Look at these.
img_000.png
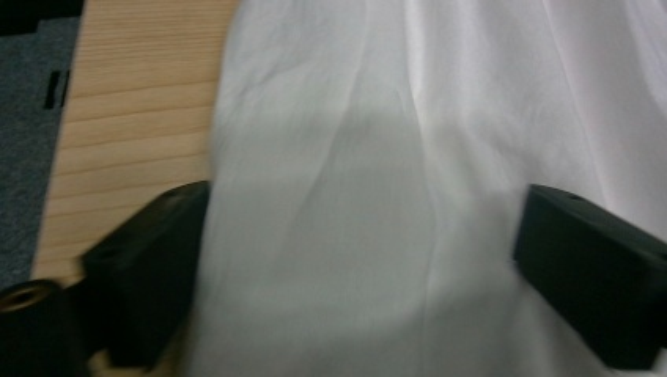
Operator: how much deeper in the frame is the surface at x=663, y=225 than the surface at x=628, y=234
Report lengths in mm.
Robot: 30
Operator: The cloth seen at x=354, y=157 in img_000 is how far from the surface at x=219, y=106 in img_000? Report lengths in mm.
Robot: 47
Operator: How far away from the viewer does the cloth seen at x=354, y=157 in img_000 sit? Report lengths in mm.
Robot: 101
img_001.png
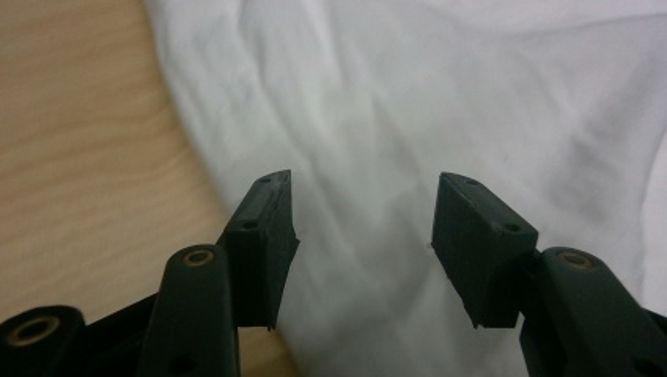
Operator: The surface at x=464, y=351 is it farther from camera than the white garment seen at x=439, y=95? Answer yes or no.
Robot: no
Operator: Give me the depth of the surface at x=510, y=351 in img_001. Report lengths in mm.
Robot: 96
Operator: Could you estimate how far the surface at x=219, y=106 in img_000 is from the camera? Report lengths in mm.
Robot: 109
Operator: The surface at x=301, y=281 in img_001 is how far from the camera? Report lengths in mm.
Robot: 111
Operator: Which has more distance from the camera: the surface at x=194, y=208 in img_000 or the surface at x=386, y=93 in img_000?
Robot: surface at x=386, y=93 in img_000
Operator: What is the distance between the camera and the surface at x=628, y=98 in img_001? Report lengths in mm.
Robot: 163
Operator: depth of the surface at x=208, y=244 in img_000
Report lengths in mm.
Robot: 88
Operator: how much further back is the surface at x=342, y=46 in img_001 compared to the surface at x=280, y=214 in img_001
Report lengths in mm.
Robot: 84
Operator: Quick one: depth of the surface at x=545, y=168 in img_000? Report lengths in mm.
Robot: 102
